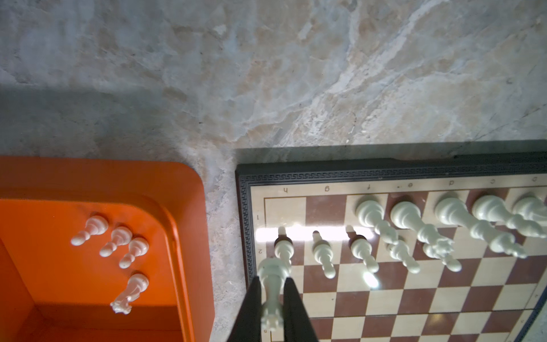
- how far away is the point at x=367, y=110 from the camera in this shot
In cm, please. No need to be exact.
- 14 cm.
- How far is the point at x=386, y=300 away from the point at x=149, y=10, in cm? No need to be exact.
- 28 cm.
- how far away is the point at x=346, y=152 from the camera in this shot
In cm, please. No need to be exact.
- 15 cm.
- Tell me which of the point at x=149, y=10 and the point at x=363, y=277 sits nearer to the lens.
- The point at x=149, y=10.
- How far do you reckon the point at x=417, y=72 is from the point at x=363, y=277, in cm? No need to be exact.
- 16 cm.
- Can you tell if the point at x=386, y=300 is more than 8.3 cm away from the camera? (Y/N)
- Y.
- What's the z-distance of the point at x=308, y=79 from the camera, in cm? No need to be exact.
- 13 cm.
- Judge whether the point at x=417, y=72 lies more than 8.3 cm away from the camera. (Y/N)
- Y.
